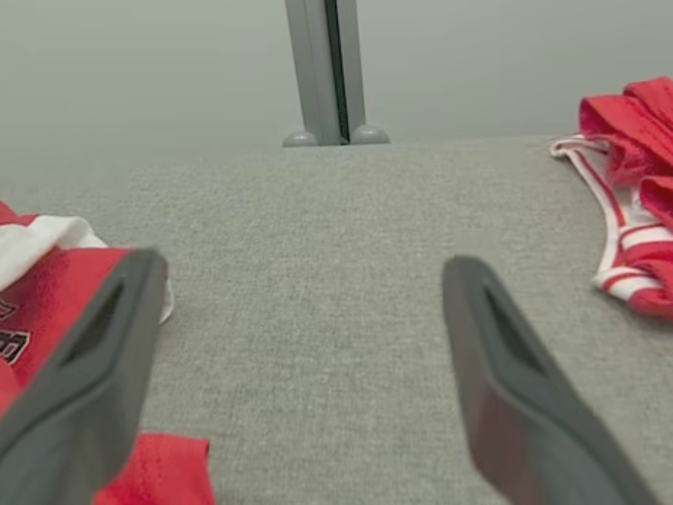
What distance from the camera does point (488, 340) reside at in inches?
3.58

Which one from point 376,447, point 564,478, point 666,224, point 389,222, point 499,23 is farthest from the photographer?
point 499,23

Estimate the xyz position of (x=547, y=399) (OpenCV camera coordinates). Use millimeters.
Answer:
(24, 17, 83)

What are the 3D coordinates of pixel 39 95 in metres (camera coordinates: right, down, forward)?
(-0.317, -0.169, 0.743)

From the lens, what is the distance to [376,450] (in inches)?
8.65

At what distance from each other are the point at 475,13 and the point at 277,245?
41.9cm

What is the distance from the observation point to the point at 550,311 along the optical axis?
0.27m

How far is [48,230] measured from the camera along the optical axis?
28.4 centimetres

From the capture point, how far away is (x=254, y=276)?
0.997ft

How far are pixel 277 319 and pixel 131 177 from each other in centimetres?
18.3

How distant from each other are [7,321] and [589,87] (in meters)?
0.57

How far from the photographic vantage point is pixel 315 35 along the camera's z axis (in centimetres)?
67.7

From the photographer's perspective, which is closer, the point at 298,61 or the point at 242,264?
the point at 242,264

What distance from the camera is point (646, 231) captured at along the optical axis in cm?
28.0

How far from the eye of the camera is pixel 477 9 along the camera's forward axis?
64.6 cm

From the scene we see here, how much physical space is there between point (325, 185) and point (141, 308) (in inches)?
11.39

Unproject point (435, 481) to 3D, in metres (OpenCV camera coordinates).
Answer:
(0.029, 0.066, 0.209)

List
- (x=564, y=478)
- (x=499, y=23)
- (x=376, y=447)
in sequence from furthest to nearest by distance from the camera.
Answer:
(x=499, y=23) > (x=376, y=447) > (x=564, y=478)

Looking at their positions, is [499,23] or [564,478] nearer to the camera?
[564,478]

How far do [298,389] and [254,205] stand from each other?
141 millimetres

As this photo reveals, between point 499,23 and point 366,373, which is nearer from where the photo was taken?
point 366,373

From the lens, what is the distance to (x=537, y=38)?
655 millimetres

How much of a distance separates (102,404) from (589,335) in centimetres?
20.8
